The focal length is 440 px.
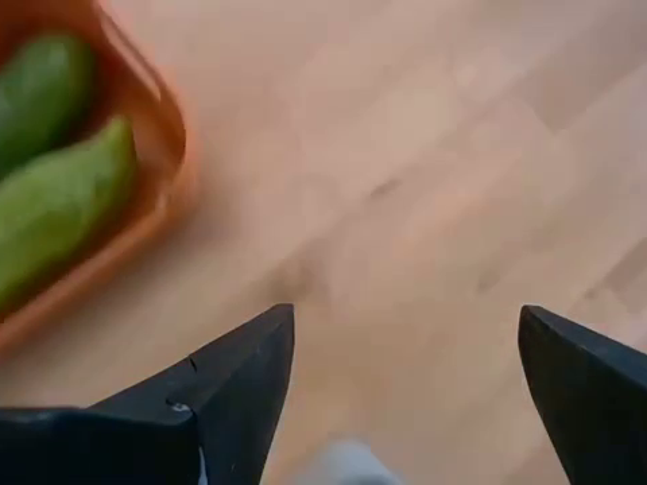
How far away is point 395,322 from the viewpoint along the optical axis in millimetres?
267

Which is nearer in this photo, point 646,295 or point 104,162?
point 104,162

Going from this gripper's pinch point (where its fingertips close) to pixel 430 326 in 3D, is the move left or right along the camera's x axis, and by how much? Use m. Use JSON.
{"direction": "right", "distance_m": 0.050}

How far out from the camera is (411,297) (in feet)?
0.88

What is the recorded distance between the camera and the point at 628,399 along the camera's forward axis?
2.49 inches

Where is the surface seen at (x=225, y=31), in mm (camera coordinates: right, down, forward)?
(-62, -136, 285)

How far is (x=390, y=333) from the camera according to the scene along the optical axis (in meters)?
0.27

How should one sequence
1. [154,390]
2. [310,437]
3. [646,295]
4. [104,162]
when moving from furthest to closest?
[646,295]
[310,437]
[104,162]
[154,390]

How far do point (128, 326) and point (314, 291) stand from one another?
4.31 inches

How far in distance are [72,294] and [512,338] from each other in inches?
10.07

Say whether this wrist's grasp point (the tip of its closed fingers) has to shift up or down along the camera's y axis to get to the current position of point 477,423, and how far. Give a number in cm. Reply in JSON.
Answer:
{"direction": "down", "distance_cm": 9.2}

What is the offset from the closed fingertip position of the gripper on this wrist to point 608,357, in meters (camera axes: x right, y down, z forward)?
(0.031, -0.001, -0.038)

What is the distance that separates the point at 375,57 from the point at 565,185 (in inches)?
6.07

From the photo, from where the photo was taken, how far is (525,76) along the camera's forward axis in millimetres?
292

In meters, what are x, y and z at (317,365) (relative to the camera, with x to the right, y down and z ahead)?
(-0.003, 0.074, 0.262)

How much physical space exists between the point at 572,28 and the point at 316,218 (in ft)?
0.76

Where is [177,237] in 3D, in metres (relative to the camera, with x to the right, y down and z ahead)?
(-0.087, -0.003, 0.267)

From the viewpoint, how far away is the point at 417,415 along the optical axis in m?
0.26

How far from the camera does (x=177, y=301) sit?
262 mm

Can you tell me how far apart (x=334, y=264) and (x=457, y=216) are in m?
0.09

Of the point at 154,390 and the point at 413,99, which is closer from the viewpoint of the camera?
the point at 154,390

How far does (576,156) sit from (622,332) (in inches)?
4.79

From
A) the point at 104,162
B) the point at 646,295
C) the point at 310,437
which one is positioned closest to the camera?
the point at 104,162

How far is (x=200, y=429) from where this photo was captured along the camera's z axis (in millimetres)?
66

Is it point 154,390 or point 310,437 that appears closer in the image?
point 154,390

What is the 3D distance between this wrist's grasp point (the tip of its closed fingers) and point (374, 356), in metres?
0.16

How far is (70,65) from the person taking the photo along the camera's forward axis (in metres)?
0.24
